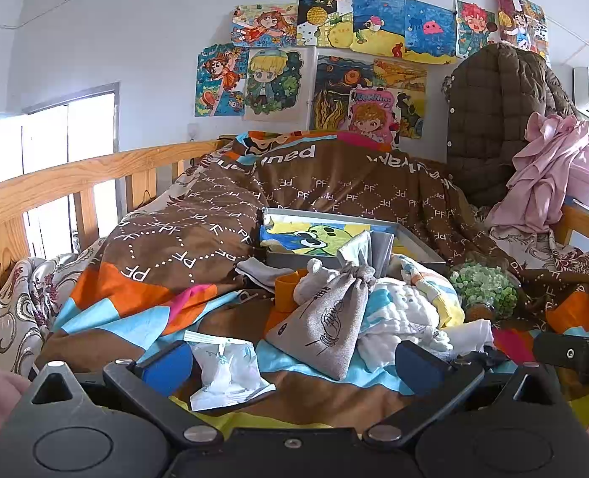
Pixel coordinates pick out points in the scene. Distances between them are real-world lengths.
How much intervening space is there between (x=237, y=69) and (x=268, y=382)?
1.451m

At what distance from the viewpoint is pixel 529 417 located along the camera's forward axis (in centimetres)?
5.0

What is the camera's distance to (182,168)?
956 millimetres

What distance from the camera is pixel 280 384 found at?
27.2cm

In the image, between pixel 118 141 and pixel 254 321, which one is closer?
pixel 254 321

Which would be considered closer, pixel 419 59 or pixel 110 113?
pixel 419 59

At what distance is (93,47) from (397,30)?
65.36 inches

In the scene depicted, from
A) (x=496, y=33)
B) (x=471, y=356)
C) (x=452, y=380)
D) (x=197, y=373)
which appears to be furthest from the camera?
(x=496, y=33)

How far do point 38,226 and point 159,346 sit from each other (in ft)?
6.917

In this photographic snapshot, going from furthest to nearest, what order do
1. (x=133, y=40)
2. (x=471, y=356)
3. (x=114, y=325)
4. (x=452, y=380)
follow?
(x=133, y=40)
(x=471, y=356)
(x=114, y=325)
(x=452, y=380)

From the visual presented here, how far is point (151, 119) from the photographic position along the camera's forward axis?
144.3 cm

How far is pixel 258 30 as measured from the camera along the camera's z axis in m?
1.262

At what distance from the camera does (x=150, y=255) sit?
0.394 meters

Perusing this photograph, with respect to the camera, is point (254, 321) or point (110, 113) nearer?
point (254, 321)

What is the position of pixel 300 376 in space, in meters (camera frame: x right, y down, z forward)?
(0.006, 0.132, 0.284)

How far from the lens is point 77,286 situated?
1.014 feet

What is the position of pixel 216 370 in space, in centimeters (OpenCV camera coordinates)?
(-6.8, 11.3, 25.0)

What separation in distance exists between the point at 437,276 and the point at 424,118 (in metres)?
1.180

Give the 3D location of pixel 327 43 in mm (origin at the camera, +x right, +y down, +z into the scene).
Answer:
(153, -924, 1264)

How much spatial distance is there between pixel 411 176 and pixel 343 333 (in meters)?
0.781

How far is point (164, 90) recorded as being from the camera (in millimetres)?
1391

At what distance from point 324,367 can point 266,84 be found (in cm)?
137.3

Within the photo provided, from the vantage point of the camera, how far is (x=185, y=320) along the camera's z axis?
1.082 ft
